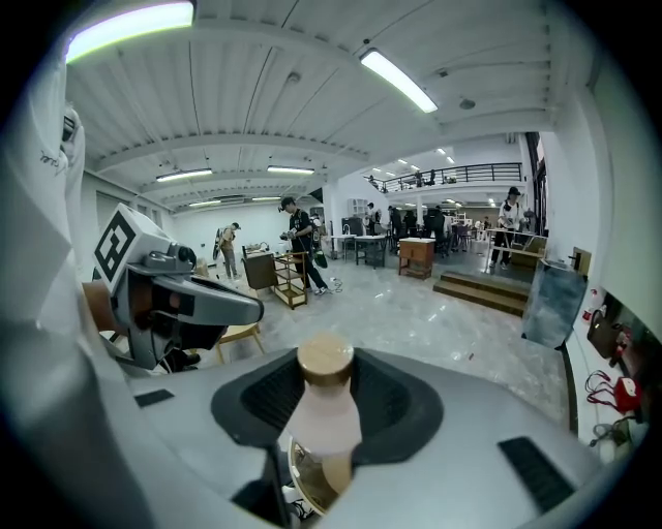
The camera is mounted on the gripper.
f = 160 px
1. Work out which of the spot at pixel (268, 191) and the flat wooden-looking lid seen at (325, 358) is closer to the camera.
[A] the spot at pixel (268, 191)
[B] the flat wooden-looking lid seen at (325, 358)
[B] the flat wooden-looking lid seen at (325, 358)
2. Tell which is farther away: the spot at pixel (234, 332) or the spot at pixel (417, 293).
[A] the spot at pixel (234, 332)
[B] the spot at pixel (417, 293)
[B] the spot at pixel (417, 293)
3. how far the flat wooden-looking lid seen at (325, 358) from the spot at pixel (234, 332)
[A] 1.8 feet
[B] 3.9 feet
[B] 3.9 feet
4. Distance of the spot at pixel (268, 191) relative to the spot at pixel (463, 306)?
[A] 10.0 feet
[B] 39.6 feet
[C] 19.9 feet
[C] 19.9 feet
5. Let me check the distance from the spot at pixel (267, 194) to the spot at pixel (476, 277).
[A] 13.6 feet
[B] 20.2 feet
[B] 20.2 feet
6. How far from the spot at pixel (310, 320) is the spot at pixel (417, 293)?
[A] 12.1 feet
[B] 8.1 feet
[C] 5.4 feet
[C] 5.4 feet
